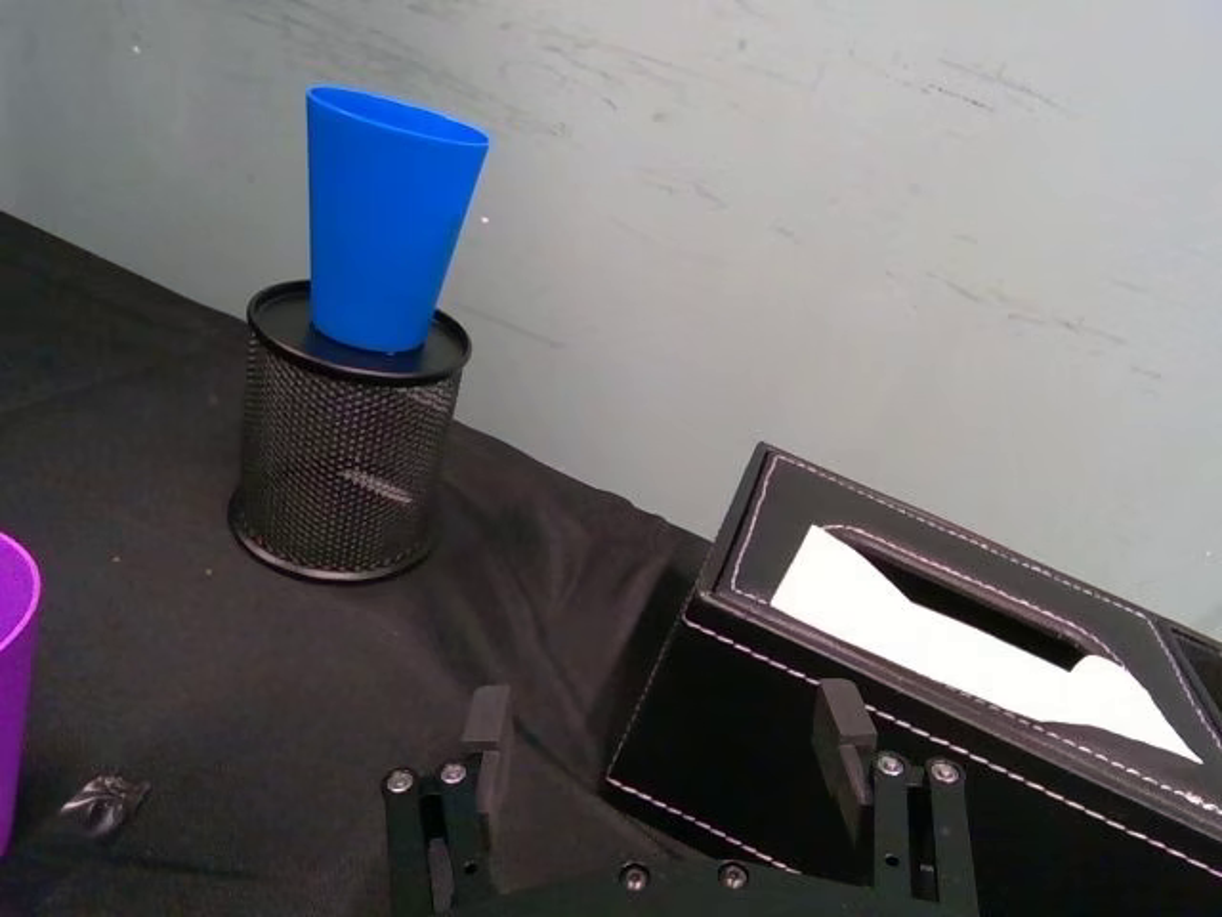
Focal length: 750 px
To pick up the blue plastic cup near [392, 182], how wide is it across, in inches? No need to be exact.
approx. 2 inches

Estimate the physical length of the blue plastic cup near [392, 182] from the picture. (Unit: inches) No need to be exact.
approx. 4 inches

